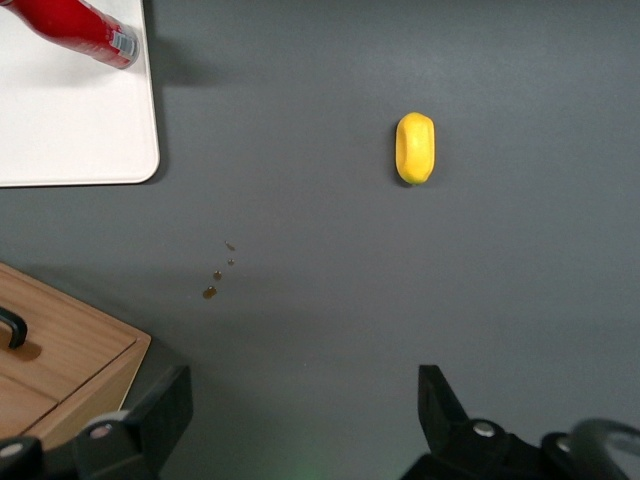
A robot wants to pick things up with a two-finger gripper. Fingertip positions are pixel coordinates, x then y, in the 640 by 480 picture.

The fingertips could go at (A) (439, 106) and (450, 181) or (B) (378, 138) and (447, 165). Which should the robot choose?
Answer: B

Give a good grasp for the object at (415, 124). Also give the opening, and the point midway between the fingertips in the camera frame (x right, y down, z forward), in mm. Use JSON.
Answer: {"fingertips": [[388, 150], [437, 147]], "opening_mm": 60, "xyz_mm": [107, -110, 466]}

